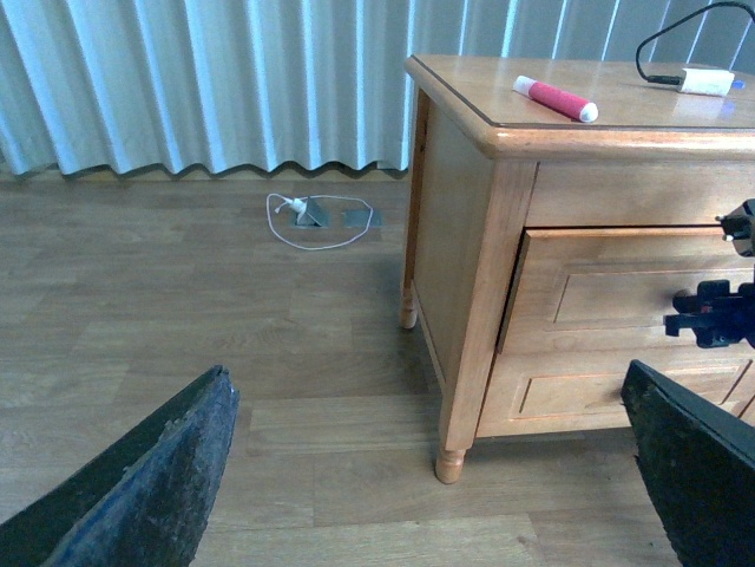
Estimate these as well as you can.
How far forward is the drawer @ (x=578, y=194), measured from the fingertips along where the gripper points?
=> 0.33 meters
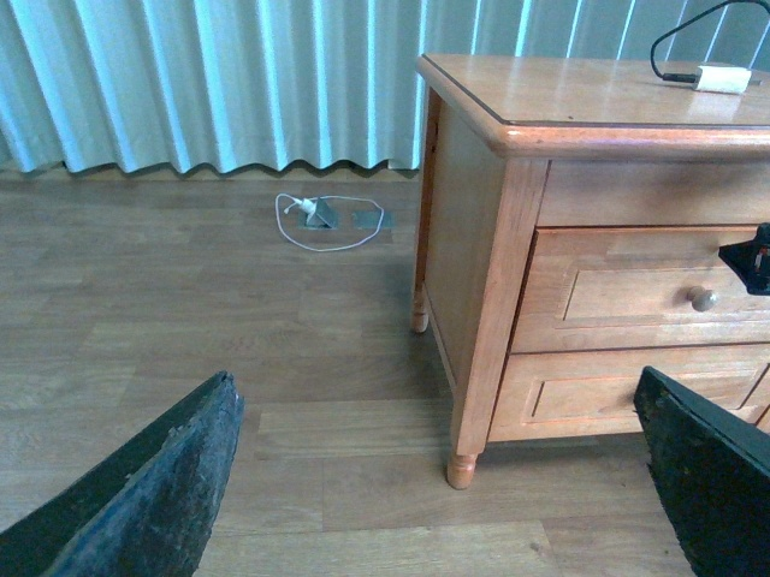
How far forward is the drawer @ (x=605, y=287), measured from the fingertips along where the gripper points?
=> 0.34 meters
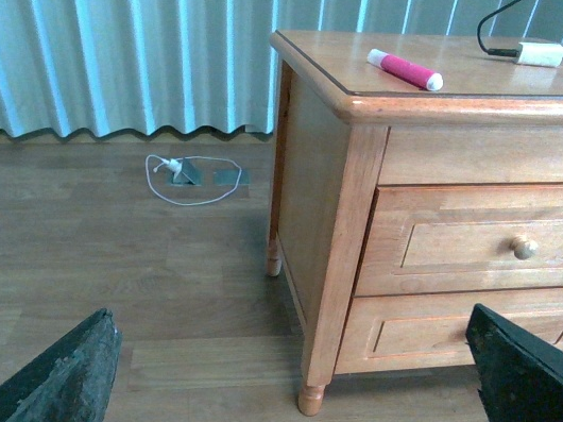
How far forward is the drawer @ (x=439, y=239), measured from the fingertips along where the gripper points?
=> 0.34 meters
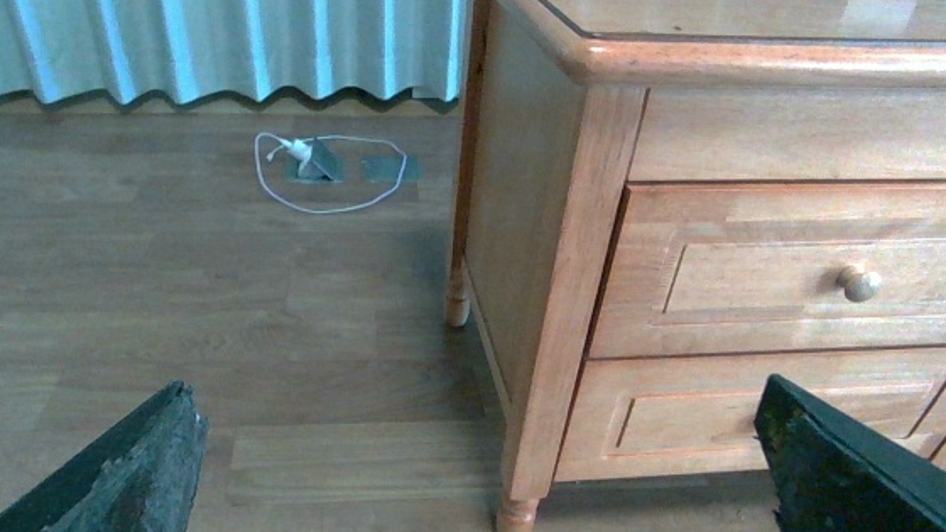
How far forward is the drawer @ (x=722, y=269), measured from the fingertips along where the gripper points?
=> 0.34 meters
